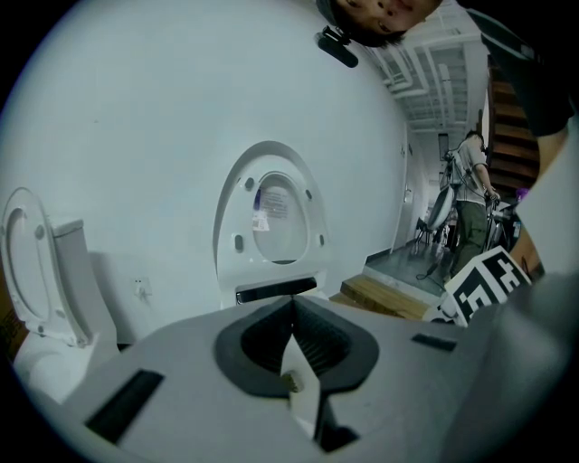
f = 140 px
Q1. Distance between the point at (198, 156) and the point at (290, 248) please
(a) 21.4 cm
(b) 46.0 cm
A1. b

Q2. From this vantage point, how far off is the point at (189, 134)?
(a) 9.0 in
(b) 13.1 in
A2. b

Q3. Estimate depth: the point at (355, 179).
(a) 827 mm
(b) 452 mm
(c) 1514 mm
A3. a

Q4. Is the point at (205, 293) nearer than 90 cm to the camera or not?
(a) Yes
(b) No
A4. a

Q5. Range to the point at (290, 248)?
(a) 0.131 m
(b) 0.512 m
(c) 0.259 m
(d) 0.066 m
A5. b

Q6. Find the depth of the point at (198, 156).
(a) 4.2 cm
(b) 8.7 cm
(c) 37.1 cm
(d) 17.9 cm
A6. c

